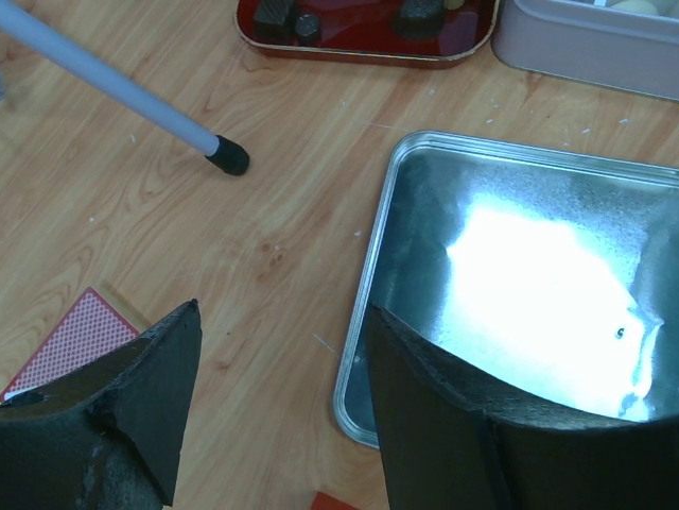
Operator: For the part of the silver metal tray at (547, 257) to be deleted by the crop, which half of the frame should be trimmed off, left or right?
Robot: Right.
Operator: If you covered the right half of this photo with your hand, would most of the tripod leg at (226, 154) still be visible?
Robot: Yes.
